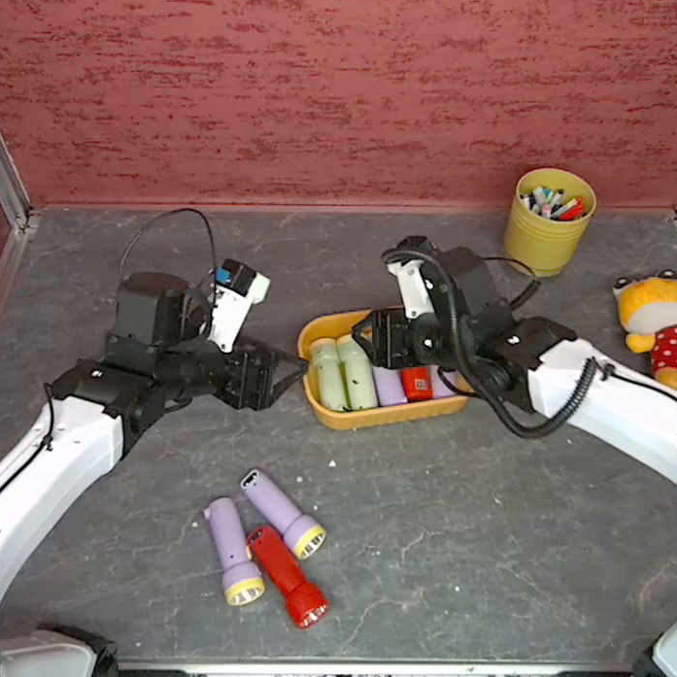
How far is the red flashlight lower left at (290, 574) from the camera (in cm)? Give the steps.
Physical span: about 12.1 cm
Edges: (263, 527), (318, 621)
Span in the image = sqrt((318 - 263)^2 + (621 - 527)^2) = 109 px
Focal length: about 700 px
Distance = focal length * physical span / span in the image = 700 * 12.1 / 109 = 77.7 cm
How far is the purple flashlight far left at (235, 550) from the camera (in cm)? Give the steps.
Physical span: about 12.8 cm
Edges: (223, 495), (247, 604)
Span in the image = sqrt((247 - 223)^2 + (604 - 495)^2) = 112 px
Distance = focal length * physical span / span in the image = 700 * 12.8 / 112 = 80.0 cm
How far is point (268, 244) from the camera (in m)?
1.188
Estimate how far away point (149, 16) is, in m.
0.983
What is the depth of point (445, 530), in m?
0.882
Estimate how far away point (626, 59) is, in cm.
103.2
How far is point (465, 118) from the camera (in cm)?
110.9
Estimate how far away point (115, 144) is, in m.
1.158
